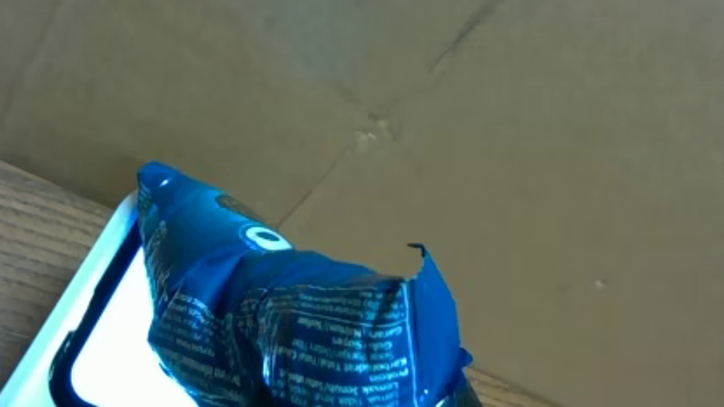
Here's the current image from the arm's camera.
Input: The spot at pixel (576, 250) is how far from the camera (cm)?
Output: 34.9 cm.
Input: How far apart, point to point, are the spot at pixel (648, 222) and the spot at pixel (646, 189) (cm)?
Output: About 2.8 cm.
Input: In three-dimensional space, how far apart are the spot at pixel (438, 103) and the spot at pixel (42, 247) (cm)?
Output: Around 20.2 cm.
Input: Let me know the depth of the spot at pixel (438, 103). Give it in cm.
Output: Depth: 27.5 cm.
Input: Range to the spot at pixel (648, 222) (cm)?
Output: 33.3 cm.
